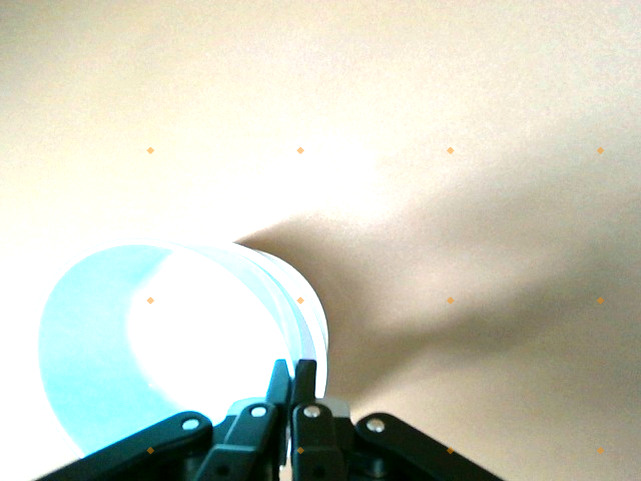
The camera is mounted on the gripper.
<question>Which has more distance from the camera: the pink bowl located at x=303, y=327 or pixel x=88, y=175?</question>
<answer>Pixel x=88, y=175.</answer>
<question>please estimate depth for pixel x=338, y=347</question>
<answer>About 22.6 cm.</answer>
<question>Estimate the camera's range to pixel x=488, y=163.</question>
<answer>About 19.5 cm.</answer>
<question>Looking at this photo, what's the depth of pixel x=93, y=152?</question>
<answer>About 26.0 cm.</answer>
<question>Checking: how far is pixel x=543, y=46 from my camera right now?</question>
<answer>About 18.3 cm.</answer>
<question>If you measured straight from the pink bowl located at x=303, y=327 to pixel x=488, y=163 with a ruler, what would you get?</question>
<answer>About 12.3 cm.</answer>
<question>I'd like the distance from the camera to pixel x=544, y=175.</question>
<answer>About 18.9 cm.</answer>
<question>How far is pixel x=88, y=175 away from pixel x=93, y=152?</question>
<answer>About 1.7 cm.</answer>
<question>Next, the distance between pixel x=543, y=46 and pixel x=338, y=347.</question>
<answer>About 18.7 cm.</answer>
